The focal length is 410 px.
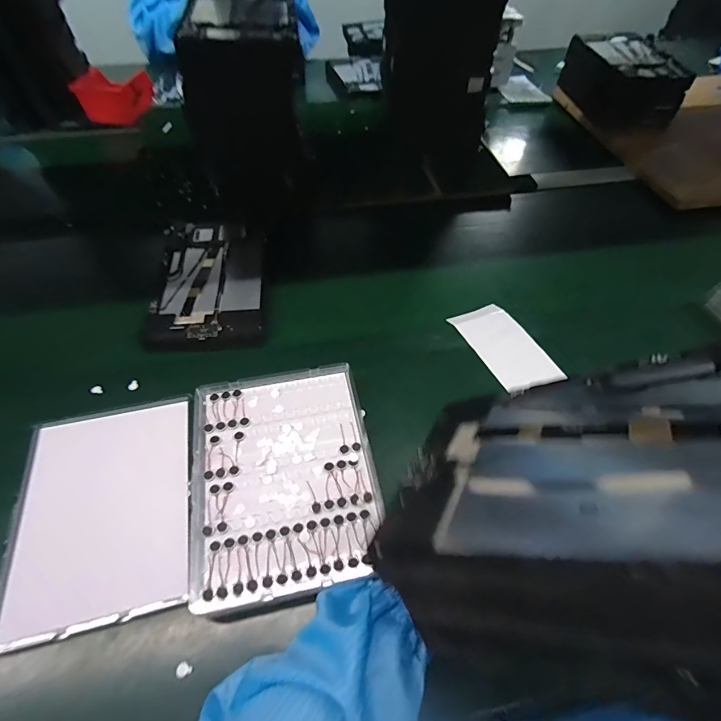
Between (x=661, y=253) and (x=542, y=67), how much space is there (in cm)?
73.7

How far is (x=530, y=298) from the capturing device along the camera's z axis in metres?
0.596

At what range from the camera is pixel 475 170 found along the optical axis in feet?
2.514

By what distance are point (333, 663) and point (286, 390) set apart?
0.822 feet

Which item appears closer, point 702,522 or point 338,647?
point 702,522

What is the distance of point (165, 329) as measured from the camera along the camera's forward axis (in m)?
0.519

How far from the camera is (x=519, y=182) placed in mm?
768

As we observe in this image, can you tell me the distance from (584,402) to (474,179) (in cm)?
63.1

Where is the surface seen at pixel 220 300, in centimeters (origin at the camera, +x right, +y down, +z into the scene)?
(-18.8, -8.1, 55.2)

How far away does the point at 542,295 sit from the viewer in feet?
1.986

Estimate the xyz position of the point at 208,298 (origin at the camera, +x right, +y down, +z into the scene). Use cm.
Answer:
(-20.5, -8.3, 55.2)

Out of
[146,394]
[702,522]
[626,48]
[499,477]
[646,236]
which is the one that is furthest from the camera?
[626,48]

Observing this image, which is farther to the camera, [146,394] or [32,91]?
[32,91]

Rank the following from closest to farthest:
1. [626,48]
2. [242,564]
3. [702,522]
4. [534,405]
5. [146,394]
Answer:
[702,522] < [534,405] < [242,564] < [146,394] < [626,48]

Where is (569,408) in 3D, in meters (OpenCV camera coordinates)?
(0.129, 0.030, 0.253)

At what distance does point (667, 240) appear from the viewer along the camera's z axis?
0.706 meters

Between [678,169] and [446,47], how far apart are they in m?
0.581

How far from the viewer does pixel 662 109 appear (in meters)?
0.835

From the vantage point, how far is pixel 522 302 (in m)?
0.590

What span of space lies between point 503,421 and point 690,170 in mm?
964

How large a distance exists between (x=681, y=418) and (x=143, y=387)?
508 millimetres

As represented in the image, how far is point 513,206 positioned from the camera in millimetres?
738

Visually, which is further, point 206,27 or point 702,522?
point 206,27
